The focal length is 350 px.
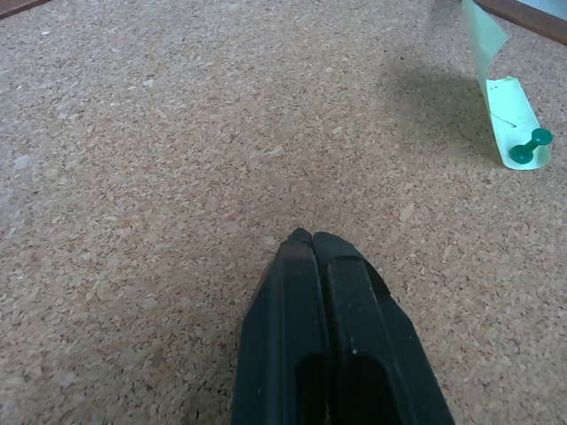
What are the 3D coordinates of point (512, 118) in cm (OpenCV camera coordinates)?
(9.4, -4.0, 14.1)

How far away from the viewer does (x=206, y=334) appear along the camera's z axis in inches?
3.57

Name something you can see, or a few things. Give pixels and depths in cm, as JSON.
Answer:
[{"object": "small green pushpin", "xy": [530, 146], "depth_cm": 12.4}]

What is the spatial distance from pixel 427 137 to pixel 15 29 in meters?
0.18

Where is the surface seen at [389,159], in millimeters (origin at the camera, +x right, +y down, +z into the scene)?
(38, -20, 126)

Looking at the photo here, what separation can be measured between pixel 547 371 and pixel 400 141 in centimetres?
8.4

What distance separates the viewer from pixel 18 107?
0.13m

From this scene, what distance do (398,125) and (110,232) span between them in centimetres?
10.9

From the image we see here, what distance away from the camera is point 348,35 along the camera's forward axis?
0.17 m

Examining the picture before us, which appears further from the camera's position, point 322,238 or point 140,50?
point 140,50

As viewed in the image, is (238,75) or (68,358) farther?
(238,75)

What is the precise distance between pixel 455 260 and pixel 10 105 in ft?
0.54

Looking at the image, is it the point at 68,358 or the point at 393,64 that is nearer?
the point at 68,358

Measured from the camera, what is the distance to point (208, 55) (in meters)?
0.15

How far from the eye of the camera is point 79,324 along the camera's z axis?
90 mm

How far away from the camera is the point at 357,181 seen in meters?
0.12

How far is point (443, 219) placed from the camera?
0.11 m

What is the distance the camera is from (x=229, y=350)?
0.293 ft
